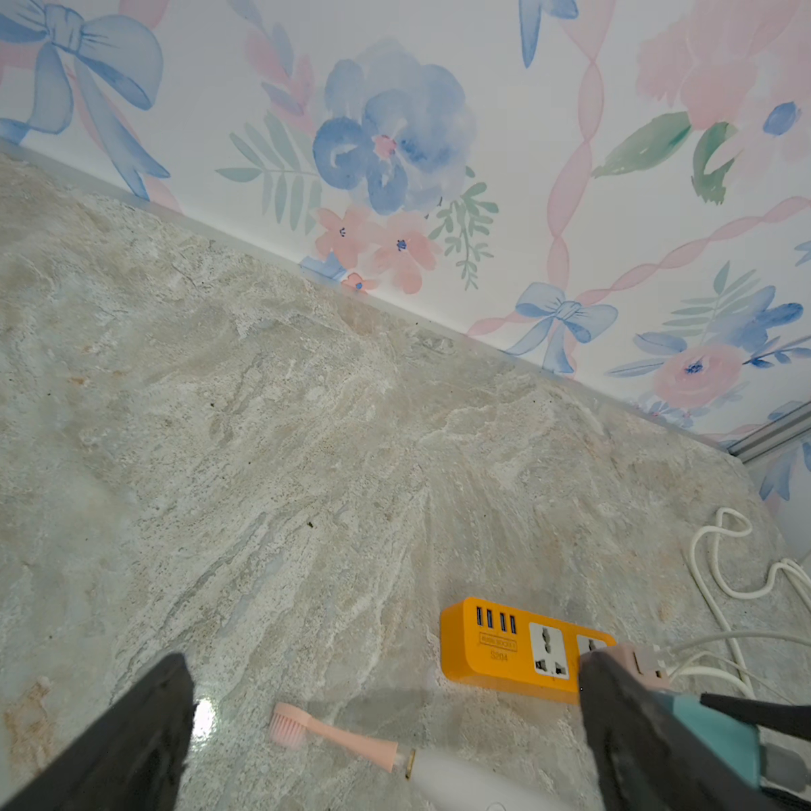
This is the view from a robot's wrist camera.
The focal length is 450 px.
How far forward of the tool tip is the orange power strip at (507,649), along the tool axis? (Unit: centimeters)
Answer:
Close to 16 centimeters.
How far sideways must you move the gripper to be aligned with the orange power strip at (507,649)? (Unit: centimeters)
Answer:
9 centimeters right, roughly.
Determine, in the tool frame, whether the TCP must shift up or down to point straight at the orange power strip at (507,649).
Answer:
It's down in the gripper's frame.
